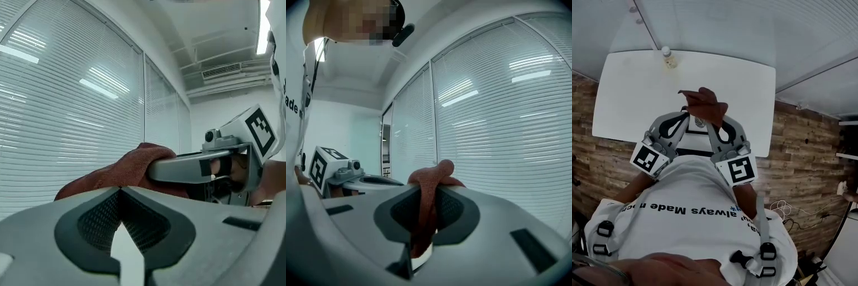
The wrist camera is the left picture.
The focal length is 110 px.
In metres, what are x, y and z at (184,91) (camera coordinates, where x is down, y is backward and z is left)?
(-1.332, -2.815, -1.111)

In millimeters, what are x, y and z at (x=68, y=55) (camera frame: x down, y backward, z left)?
(-486, -444, 399)

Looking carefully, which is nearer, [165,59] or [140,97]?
[140,97]

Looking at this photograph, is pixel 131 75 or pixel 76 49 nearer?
pixel 76 49

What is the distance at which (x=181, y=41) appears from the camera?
2059mm

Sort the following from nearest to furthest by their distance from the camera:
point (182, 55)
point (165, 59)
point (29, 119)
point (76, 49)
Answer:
point (29, 119)
point (76, 49)
point (165, 59)
point (182, 55)

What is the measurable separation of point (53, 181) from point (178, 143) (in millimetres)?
1877

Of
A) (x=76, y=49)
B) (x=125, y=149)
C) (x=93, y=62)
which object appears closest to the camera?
(x=76, y=49)

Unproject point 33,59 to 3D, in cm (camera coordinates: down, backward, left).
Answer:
(-38.5, -30.2, 49.0)

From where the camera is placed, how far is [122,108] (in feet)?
2.667

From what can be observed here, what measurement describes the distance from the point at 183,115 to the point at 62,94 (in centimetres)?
241.0

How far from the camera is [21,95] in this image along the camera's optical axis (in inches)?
11.51

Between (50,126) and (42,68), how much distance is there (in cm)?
29.0

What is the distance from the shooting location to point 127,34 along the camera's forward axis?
0.851 metres

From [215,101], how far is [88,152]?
13.000 ft

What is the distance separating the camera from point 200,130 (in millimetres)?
3202

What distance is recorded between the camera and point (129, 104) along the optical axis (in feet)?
2.913

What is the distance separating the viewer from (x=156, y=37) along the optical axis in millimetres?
1566

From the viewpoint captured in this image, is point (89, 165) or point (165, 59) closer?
point (89, 165)

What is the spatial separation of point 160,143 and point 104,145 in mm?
788

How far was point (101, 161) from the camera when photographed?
66.2 centimetres

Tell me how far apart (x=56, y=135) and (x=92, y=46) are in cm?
63.9

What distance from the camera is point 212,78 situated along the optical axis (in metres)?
2.570
